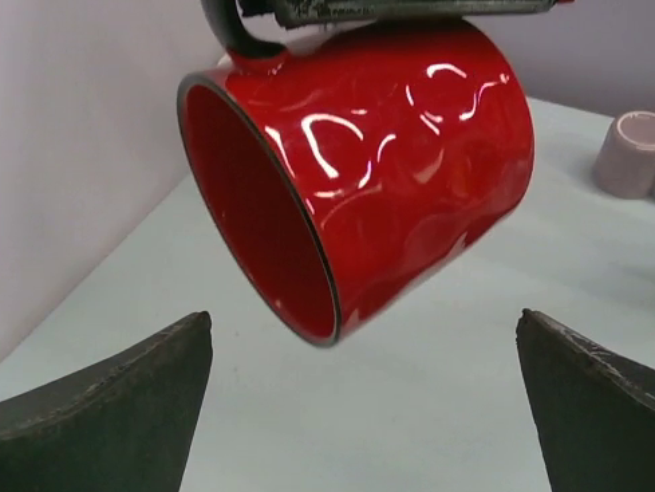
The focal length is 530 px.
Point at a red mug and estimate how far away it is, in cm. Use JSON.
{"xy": [355, 160], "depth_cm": 13.2}
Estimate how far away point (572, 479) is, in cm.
11.0
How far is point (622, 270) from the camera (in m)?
0.652
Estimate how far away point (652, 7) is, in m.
0.726
